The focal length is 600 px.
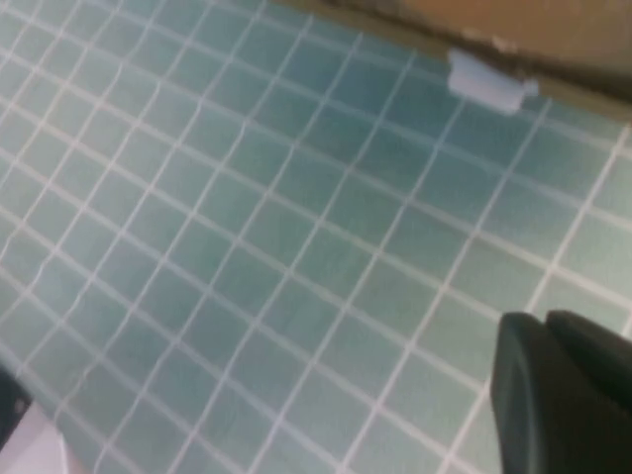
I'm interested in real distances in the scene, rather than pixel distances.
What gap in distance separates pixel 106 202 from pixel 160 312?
0.106 metres

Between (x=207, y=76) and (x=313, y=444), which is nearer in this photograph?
(x=313, y=444)

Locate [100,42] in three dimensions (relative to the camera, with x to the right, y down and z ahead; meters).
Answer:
(-0.186, -0.169, 0.520)

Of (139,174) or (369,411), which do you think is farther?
(139,174)

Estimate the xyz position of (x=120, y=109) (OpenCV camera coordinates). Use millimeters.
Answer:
(-157, -103, 483)

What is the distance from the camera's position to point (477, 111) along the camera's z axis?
386 mm

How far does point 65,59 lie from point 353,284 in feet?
1.119

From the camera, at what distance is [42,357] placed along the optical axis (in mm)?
420

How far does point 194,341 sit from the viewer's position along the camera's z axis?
1.274 feet

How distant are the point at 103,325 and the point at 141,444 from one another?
89 mm

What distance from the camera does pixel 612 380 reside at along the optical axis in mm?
85

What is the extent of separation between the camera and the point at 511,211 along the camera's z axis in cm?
35.5

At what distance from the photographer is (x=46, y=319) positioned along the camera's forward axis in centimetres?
43.1

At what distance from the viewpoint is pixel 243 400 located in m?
0.364

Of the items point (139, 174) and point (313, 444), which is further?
point (139, 174)

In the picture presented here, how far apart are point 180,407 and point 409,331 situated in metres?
0.151

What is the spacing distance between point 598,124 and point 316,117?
0.587 feet

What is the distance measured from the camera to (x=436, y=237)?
1.193ft

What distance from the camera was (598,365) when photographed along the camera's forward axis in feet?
0.293

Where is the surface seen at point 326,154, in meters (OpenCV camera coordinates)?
(0.007, -0.056, 0.410)

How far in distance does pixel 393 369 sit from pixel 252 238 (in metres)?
0.131
